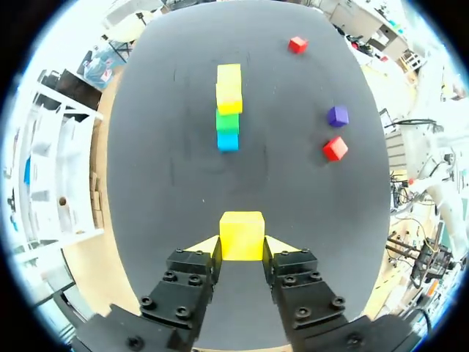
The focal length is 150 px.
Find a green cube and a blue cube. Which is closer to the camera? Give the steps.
Green cube: pixel (227, 122), depth ~ 19.6 cm
Blue cube: pixel (227, 141), depth ~ 22.4 cm
Compare the depths: 19.6 < 22.4
Answer: green cube
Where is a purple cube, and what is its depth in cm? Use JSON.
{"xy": [338, 115], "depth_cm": 22.3}
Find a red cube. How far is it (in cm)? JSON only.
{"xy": [334, 150], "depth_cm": 22.3}
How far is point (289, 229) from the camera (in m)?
0.251
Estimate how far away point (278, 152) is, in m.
0.253
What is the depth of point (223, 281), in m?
0.248
